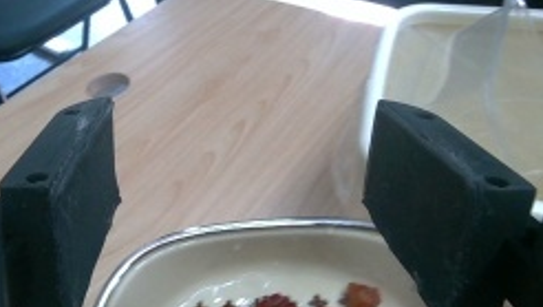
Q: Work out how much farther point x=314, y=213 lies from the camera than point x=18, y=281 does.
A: Approximately 309 mm.
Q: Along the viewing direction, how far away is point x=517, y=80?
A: Approximately 309 mm.
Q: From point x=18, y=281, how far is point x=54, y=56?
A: Approximately 1758 mm.
